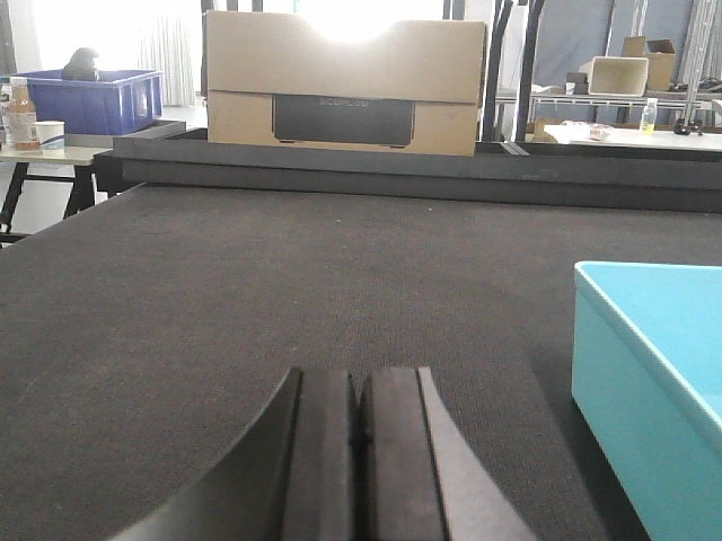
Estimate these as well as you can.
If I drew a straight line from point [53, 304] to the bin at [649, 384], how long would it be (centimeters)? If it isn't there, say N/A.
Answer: 49.3 cm
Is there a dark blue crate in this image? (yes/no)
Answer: yes
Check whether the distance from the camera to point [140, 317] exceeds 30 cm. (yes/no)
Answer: yes
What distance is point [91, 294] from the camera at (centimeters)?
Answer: 55.2 cm
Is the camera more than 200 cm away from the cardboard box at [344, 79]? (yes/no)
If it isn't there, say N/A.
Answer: no
